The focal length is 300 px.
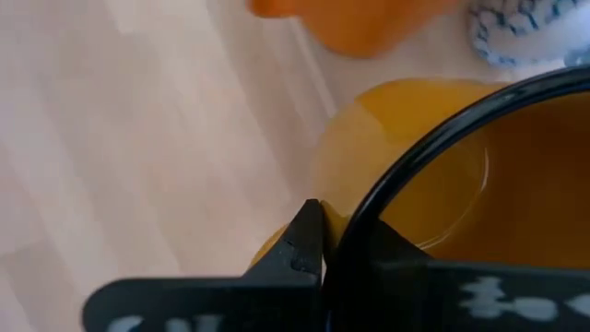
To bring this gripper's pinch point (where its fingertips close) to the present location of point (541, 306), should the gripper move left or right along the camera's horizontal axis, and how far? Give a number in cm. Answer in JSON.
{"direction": "right", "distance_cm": 1.9}

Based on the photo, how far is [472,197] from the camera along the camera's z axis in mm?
160

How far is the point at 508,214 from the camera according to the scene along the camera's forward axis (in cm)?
14.7

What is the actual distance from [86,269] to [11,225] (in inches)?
3.15

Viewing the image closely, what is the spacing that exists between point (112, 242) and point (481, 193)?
0.326m

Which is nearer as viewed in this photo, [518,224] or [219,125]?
[518,224]

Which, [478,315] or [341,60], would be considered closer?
[478,315]

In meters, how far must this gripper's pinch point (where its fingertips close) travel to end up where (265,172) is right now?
0.232

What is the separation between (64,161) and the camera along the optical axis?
0.972 feet

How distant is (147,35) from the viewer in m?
0.319

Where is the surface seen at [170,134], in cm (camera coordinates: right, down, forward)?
(-13.4, -3.4, 31.9)

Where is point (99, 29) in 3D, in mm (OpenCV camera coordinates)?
(-206, -144, 310)

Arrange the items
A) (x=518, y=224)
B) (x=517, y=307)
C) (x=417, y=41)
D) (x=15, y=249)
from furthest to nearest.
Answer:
(x=417, y=41)
(x=15, y=249)
(x=518, y=224)
(x=517, y=307)

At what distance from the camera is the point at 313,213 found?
0.090m

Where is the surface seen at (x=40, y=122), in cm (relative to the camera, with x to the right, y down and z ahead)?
(-25.4, -4.3, 29.4)

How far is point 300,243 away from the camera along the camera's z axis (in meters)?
0.070

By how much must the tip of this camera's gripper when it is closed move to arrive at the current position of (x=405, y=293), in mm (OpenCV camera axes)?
(8, 3, -60)

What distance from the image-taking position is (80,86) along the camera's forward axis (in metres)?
0.303

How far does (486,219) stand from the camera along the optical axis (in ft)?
0.507

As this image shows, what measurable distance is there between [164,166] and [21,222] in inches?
5.55

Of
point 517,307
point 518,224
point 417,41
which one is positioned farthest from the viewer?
point 417,41

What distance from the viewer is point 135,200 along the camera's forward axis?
30.8 centimetres

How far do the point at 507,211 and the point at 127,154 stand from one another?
32.6cm

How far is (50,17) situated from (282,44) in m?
0.241

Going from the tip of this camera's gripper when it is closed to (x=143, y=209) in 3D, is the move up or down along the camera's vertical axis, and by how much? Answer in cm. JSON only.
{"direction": "down", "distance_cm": 2.8}

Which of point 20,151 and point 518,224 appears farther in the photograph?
point 20,151

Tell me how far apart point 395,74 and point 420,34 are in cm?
6.7
